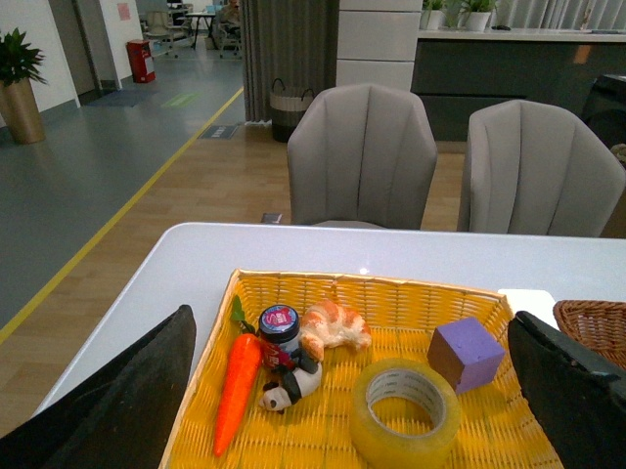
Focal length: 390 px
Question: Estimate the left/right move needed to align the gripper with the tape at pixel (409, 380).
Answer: Compared with the fingertips, the tape at pixel (409, 380) sits off to the side by 9.8 centimetres right.

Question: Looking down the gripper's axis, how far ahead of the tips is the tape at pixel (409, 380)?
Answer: The axial distance from the jaws to the tape at pixel (409, 380) is 21.5 centimetres.

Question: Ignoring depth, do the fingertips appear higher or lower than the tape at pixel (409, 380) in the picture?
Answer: In the picture, the fingertips appear higher than the tape at pixel (409, 380).

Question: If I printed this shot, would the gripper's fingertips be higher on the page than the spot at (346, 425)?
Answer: Yes.

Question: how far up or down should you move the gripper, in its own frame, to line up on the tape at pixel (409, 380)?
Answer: The up/down offset of the tape at pixel (409, 380) from the tool axis, in gripper coordinates, is 27.9 centimetres down.

